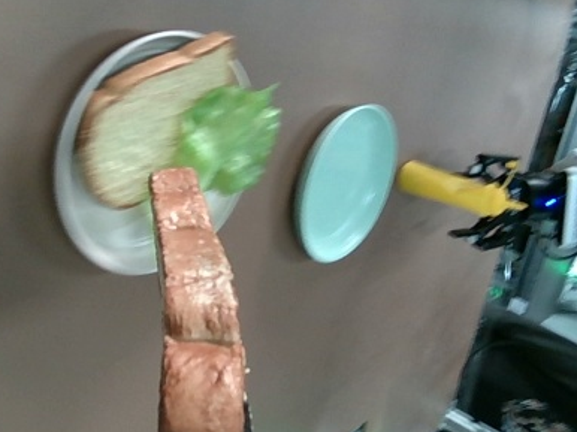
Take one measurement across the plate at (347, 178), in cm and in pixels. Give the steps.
Actual span ≈ 20.3 cm
Edges: (314, 259), (376, 105)
Apparent span = sqrt((376 - 314)^2 + (259 - 105)^2) = 166 px
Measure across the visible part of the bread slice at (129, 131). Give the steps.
Actual span ≈ 14.0 cm
Edges: (89, 186), (200, 38)
Apparent span = sqrt((200 - 89)^2 + (186 - 38)^2) = 185 px
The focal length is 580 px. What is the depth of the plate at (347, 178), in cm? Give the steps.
Depth = focal length * actual span / apparent span = 580 * 20.3 / 166 = 70.9 cm
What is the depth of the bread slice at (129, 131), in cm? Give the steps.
Depth = focal length * actual span / apparent span = 580 * 14.0 / 185 = 43.9 cm
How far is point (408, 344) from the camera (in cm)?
118.0
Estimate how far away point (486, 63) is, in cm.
101.1
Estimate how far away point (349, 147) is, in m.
0.723
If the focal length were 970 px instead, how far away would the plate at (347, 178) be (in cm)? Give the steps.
Depth = focal length * actual span / apparent span = 970 * 20.3 / 166 = 118.6 cm
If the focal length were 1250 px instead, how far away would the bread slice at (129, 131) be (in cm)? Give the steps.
Depth = focal length * actual span / apparent span = 1250 * 14.0 / 185 = 94.6 cm
